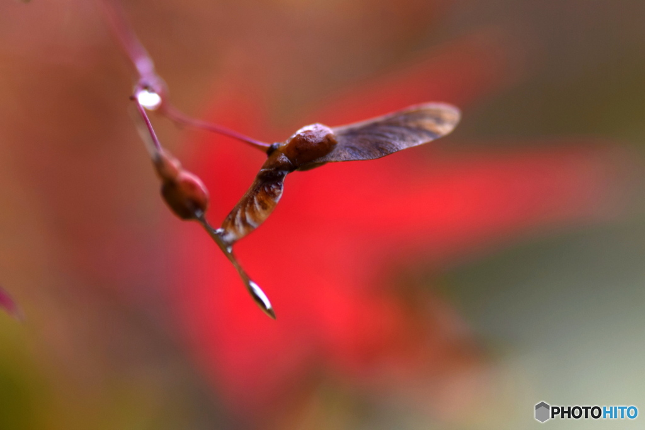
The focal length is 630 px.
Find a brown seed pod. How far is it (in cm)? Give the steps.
Location: (334, 150)
Endpoints: (222, 225), (455, 107)
Span in the image = √((455 - 222)² + (225 - 107)²) = 261 px
Actual span ≈ 2.4 cm
Depth = focal length × actual span / span in the image = 630 × 2.4 / 261 = 5.8 cm
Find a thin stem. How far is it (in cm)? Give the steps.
Location: (210, 127)
Endpoints: (160, 109), (269, 146)
Span in the image = √((269 - 160)² + (146 - 109)²) = 115 px
Actual span ≈ 1.3 cm
Depth = focal length × actual span / span in the image = 630 × 1.3 / 115 = 7.1 cm
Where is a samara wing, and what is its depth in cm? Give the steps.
Location: (392, 133)
Endpoints: (315, 161), (459, 112)
Span in the image = √((459 - 315)² + (161 - 112)²) = 152 px
Actual span ≈ 1.5 cm
Depth = focal length × actual span / span in the image = 630 × 1.5 / 152 = 6.2 cm
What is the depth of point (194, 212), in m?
0.058
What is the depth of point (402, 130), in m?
0.063
